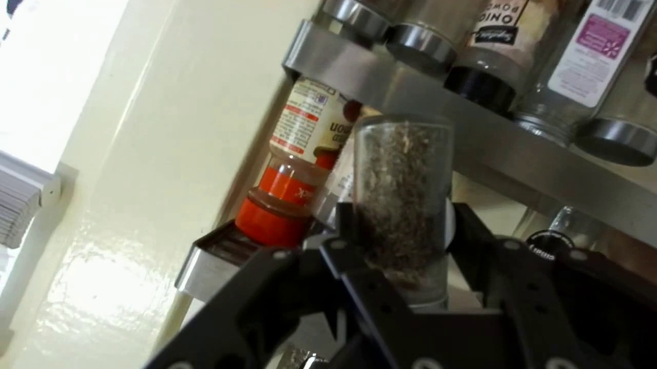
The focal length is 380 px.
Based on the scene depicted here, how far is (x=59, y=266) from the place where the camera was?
0.866 ft

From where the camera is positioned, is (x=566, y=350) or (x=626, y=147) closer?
(x=566, y=350)

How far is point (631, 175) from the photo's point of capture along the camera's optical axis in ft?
0.903

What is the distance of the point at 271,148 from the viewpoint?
0.758ft

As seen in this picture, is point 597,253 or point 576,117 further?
point 576,117

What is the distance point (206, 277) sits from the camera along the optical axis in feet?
0.633

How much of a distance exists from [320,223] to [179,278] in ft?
0.258

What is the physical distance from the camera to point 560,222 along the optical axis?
23.5cm

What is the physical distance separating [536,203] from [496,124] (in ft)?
0.306

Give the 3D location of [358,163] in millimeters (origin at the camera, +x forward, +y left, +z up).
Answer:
(159, -12, 9)

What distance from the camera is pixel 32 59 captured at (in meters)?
0.379

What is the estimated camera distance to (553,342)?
7.5cm

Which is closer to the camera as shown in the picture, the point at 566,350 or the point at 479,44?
the point at 566,350

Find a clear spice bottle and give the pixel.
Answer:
[404, 169]

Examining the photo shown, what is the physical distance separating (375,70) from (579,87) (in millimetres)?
127

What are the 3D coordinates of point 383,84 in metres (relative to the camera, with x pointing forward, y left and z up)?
(0.185, -0.026, 0.050)

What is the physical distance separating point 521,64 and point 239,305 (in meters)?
0.214

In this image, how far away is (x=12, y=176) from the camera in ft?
1.159
